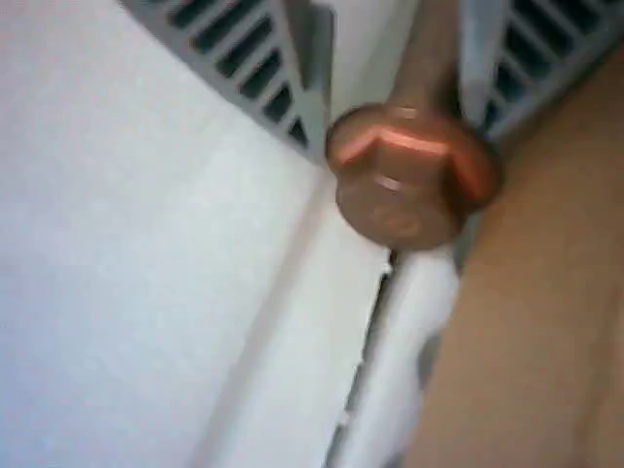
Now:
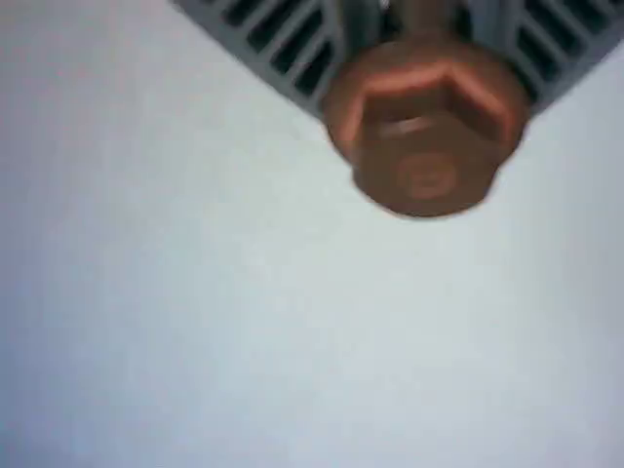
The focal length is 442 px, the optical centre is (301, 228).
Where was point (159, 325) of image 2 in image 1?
out of view
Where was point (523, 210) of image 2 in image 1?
out of view
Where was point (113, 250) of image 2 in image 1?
out of view
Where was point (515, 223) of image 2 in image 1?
out of view
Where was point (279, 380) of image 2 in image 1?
out of view
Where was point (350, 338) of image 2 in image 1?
out of view
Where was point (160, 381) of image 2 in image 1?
out of view
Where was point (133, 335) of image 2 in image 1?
out of view
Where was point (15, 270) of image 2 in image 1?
out of view
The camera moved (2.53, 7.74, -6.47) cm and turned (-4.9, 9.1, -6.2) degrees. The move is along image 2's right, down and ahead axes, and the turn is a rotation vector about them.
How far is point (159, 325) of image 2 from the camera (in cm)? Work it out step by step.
Match in image 1: out of view, so can't triangulate
Depth by eye ≈ 23.3 cm
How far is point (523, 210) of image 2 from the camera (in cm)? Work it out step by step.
Match in image 1: out of view, so can't triangulate
Depth by eye ≈ 19.7 cm
